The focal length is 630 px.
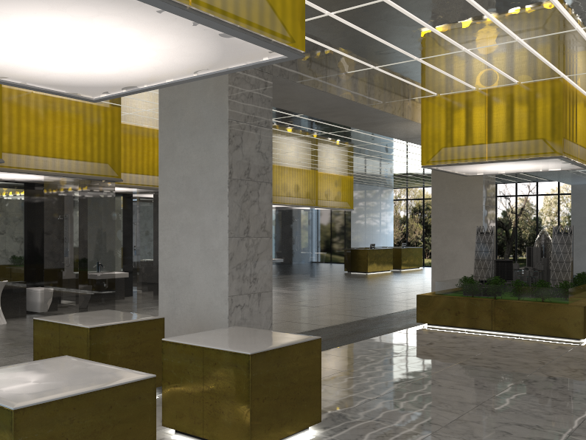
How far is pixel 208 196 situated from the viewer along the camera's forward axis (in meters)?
11.0

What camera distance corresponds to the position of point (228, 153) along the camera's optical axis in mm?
10786

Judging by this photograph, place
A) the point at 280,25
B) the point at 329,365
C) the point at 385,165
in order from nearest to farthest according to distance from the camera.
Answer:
the point at 280,25 < the point at 329,365 < the point at 385,165

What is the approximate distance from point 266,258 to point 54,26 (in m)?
7.29

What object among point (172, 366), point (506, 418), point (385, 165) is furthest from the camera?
point (385, 165)

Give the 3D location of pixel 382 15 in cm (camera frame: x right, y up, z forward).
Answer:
(136, 324, 1075)

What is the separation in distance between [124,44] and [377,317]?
49.5 ft

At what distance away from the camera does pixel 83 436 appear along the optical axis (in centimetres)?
476

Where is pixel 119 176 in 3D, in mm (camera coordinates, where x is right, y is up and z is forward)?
(-4702, 1223, 16780)

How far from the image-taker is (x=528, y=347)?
15088 mm

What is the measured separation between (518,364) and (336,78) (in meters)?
6.62

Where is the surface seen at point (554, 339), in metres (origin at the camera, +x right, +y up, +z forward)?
(5.86, -2.78, 16.42)

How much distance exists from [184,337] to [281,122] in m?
13.6

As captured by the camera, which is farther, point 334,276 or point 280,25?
point 334,276

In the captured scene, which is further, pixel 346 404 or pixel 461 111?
pixel 461 111

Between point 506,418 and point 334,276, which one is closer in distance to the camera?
point 506,418

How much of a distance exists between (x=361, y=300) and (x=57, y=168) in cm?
1293

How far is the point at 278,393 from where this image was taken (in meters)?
7.22

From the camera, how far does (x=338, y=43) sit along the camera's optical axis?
39.8 ft

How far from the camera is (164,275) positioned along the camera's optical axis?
11.5 metres

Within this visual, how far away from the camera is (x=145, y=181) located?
65.3 feet

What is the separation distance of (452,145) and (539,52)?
12.4 feet

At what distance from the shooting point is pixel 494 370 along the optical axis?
12.4 meters
